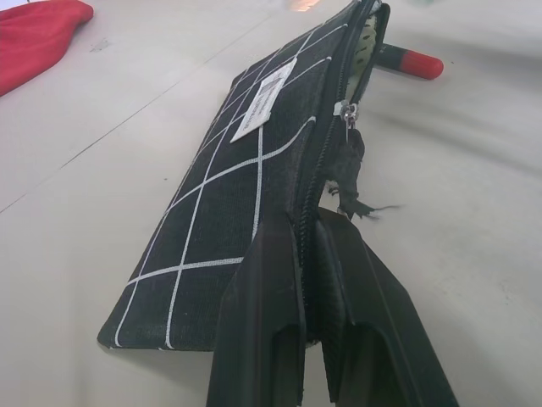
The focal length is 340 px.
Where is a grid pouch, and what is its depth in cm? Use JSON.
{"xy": [246, 196], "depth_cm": 12.9}
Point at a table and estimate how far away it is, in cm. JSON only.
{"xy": [102, 170], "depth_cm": 23.9}
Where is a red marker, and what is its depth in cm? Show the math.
Position in the image: (410, 62)
Edges: (407, 73), (413, 51)
Apparent size = √((413 − 407)² + (73 − 51)²) = 23 px
True size ≈ 1.9 cm
Depth = focal length × true size / apparent size = 340 × 1.9 / 23 = 28.1 cm
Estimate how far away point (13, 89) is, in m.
0.35
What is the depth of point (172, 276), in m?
0.14
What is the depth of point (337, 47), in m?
0.14
